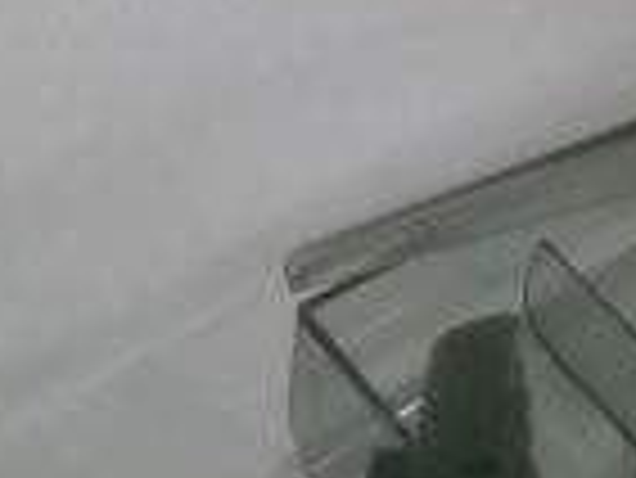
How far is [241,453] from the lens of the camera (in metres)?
0.18

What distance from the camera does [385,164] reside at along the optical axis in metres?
0.24

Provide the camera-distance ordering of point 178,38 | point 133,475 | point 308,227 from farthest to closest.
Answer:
point 178,38 → point 308,227 → point 133,475

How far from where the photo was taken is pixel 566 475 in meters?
0.19

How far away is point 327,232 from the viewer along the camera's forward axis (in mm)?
221

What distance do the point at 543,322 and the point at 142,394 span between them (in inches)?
3.33

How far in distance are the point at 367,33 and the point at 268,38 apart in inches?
1.04

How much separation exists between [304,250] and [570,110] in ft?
0.31

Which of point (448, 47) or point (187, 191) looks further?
point (448, 47)

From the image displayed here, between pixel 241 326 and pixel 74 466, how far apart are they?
4.2cm

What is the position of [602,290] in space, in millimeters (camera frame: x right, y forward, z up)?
(65, 217, -12)

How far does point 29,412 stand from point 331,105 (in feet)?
0.34

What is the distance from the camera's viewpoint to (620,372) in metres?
0.20

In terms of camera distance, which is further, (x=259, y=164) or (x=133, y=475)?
(x=259, y=164)

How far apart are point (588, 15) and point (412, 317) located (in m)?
0.13

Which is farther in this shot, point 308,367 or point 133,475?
point 133,475

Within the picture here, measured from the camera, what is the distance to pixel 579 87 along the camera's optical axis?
26.4 cm

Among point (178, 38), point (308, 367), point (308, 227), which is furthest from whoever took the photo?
point (178, 38)

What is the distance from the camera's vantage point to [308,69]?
0.25 m

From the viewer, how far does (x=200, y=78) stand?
24.6cm

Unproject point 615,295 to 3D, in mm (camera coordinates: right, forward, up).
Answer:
(68, 217, -13)

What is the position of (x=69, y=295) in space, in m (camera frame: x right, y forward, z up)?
(-0.048, 0.203, -0.012)

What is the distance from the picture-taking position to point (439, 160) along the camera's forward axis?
24.0 cm
